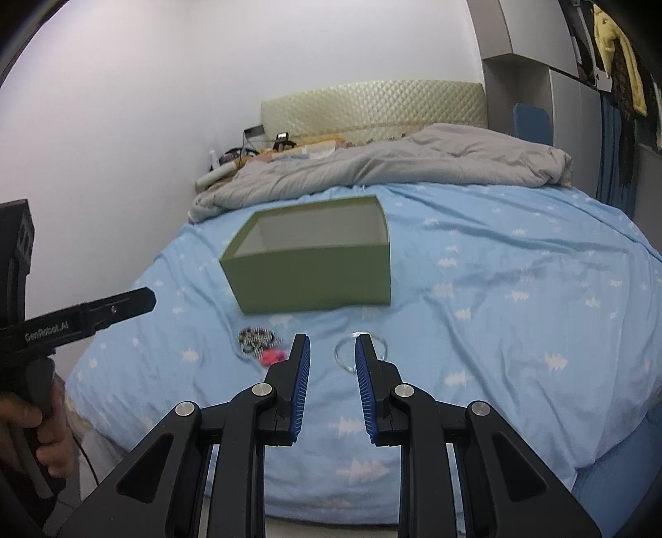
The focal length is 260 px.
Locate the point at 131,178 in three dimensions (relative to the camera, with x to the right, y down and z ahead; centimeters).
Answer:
(-100.2, -49.8, 93.2)

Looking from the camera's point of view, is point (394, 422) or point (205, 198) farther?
point (205, 198)

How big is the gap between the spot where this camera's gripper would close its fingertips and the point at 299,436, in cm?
15.7

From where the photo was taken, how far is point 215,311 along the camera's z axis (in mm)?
412

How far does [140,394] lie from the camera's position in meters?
0.27

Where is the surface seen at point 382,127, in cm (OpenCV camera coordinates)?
(39.0, -107.0, 158.2)

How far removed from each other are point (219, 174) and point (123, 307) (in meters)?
1.69

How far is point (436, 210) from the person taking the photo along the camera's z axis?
59.4cm

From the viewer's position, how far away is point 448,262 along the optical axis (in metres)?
0.41

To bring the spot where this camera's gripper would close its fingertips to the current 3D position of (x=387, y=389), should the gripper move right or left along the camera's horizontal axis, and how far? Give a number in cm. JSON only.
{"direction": "right", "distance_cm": 1.9}

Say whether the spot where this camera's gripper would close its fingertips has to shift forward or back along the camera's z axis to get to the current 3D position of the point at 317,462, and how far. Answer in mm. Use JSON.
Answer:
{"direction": "forward", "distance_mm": 67}

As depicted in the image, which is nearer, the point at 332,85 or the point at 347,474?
the point at 347,474

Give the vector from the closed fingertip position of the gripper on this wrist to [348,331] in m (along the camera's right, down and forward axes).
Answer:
(0.025, 0.037, 0.201)

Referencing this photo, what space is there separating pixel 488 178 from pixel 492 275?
555 millimetres

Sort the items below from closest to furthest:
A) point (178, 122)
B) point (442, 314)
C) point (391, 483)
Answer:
point (391, 483) < point (442, 314) < point (178, 122)

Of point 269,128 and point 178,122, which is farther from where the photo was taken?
point 269,128

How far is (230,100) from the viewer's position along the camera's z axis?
1.57 m

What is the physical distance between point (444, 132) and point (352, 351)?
1.29 metres

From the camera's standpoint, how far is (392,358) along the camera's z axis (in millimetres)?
283

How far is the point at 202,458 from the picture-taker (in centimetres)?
5.3

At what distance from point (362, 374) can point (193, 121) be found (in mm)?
1980

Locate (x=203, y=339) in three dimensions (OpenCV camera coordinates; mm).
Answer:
(-199, 100, 360)

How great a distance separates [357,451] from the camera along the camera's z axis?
0.20m

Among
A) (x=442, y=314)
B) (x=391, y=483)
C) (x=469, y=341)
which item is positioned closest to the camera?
(x=391, y=483)

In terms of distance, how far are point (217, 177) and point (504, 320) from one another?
175.6cm

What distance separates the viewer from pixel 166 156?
3.851ft

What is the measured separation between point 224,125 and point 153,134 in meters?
0.80
